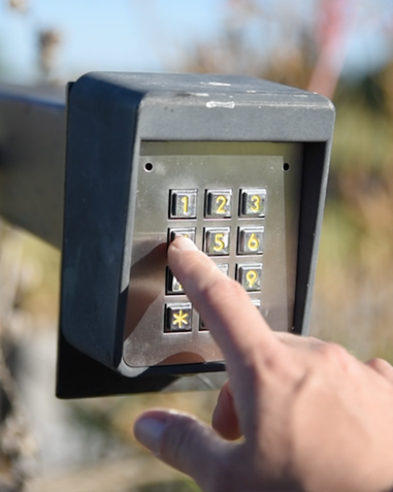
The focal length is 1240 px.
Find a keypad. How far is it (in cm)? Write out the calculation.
Location: (218, 243)
Edges: (186, 331), (237, 189)
Apparent size = √((237 − 186)² + (331 − 189)²) = 151 px
Actual size ≈ 8.5 cm
Depth = focal length × actual size / apparent size = 1240 × 8.5 / 151 = 69.8 cm
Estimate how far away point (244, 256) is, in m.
0.707
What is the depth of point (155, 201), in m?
0.672
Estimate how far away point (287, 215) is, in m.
0.714
